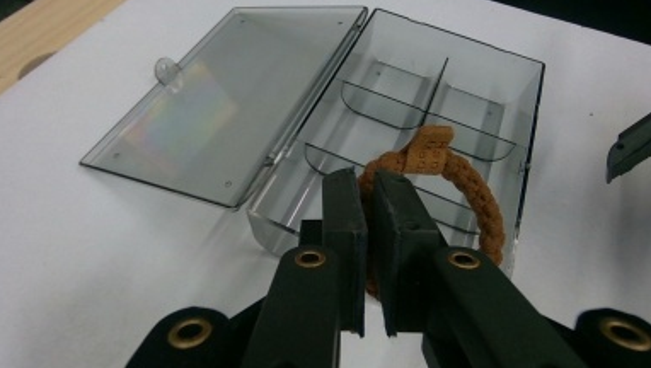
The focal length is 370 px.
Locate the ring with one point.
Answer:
(445, 184)

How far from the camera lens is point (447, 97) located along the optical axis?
27.6 cm

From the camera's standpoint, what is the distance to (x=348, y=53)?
23.8 centimetres

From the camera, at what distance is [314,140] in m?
0.244

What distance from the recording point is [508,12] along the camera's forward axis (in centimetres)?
33.8

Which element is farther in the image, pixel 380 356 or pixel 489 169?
pixel 489 169

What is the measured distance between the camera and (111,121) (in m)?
0.251

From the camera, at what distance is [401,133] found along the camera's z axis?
0.258 metres

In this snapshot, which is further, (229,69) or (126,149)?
(229,69)

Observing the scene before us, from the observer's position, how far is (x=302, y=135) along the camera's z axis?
8.34 inches

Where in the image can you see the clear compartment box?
[445, 108]

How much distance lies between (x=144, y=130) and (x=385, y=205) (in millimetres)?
216

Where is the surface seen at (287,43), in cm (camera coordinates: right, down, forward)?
(-3.1, -11.4, 29.8)

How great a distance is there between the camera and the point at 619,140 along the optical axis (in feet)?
0.603

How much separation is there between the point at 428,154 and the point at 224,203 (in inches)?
6.17

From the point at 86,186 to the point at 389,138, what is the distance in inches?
7.66

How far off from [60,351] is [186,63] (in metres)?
0.201

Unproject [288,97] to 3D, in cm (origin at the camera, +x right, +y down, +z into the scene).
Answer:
(-2.7, -6.3, 26.9)

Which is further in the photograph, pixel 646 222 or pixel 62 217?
pixel 646 222
